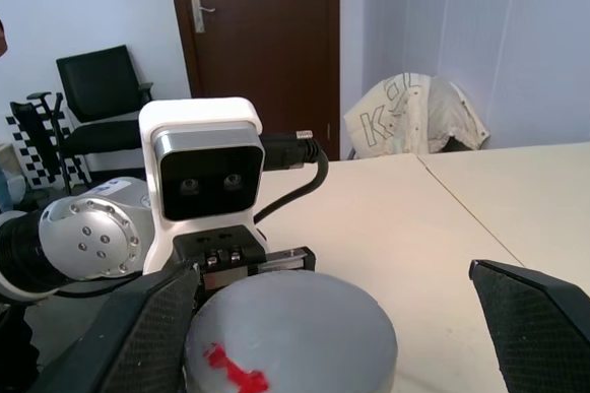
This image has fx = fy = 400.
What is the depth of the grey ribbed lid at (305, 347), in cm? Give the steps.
Real span: about 4.8 cm
Edges: (187, 347), (396, 347)
Span in pixels = 396 - 187 = 209 px
Depth = focal length * real span / span in pixels = 400 * 4.8 / 209 = 9.2 cm
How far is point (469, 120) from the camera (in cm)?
116.3
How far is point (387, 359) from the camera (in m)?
0.088
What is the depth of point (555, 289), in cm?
7.4
